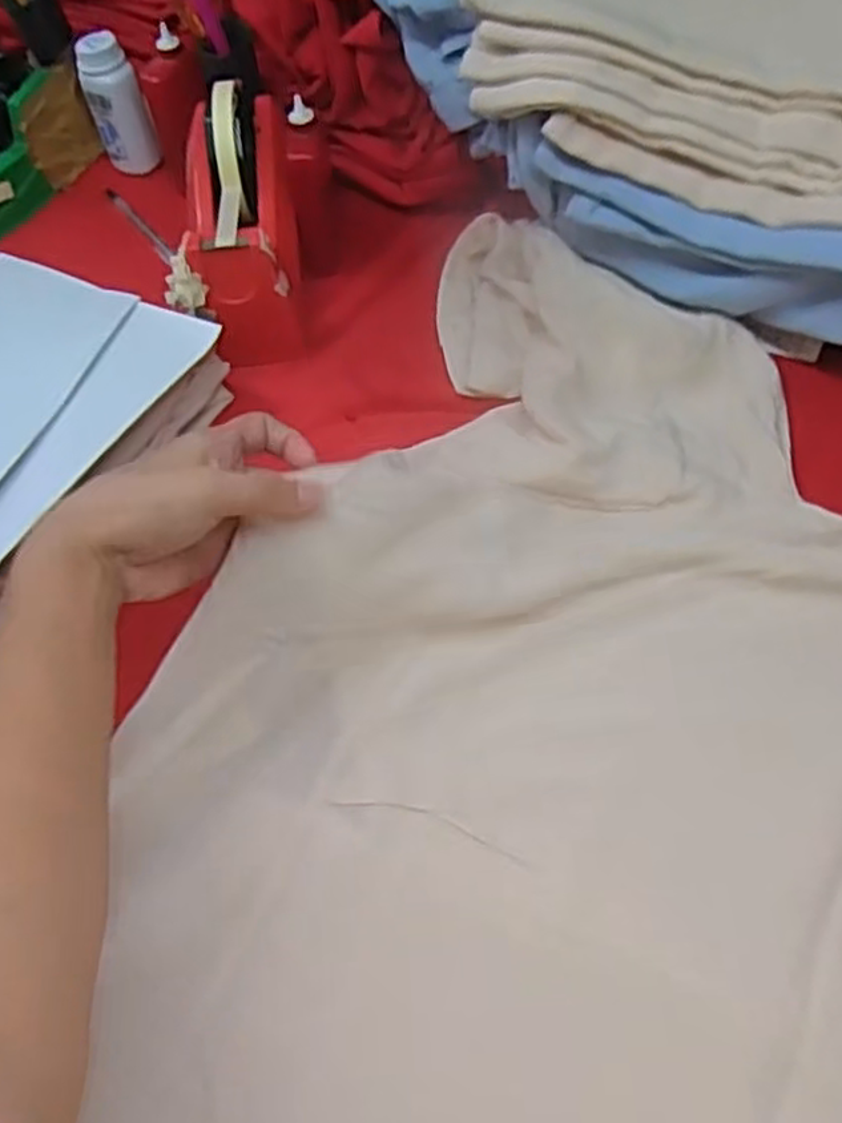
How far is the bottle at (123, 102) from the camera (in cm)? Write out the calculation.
Edges: (90, 32), (143, 175)
Physical size ≈ 12.2 cm
Size in pixels = sqrt((143 - 90)^2 + (175 - 32)^2) = 153 px
Focal length ≈ 880 px
Distance = focal length * physical size / size in pixels = 880 * 12.2 / 153 = 70.2 cm
